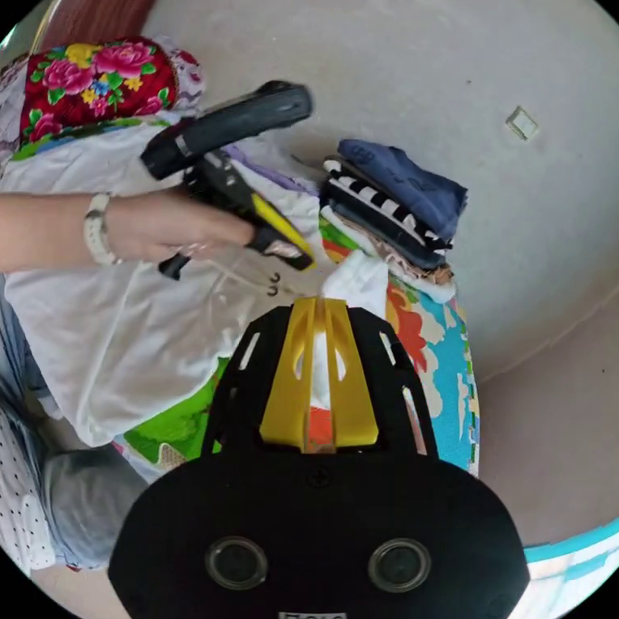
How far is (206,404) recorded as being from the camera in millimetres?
243

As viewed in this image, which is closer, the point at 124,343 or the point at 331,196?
the point at 124,343

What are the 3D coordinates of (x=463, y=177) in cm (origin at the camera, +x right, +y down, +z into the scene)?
(61.3, -52.5, 69.0)

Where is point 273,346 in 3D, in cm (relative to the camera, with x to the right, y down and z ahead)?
(-1.4, 1.4, 8.7)

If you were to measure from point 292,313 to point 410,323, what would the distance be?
497 millimetres

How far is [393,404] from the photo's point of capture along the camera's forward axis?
2.59 inches

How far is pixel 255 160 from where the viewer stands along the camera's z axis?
25.48 inches

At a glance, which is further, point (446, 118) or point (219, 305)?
point (446, 118)

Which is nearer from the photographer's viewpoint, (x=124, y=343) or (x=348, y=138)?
(x=124, y=343)

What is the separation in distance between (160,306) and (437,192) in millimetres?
755

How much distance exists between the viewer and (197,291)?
0.312 m

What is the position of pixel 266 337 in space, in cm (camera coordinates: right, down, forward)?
(-1.7, 1.1, 9.1)

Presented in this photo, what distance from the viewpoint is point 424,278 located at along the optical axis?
628 millimetres

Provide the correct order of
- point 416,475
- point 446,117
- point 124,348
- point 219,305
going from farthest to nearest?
1. point 446,117
2. point 219,305
3. point 124,348
4. point 416,475

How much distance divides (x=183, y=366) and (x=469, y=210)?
1082mm

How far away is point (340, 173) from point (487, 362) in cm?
142.7

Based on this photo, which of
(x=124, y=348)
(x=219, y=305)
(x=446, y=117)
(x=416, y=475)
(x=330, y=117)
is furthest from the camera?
(x=330, y=117)

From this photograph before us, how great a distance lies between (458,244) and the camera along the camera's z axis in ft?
2.850

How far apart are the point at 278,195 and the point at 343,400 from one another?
61.1cm

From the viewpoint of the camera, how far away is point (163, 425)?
20.7 centimetres

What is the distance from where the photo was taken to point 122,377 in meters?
0.204

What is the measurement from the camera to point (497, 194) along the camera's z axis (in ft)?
2.166

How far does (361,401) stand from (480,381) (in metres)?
1.735
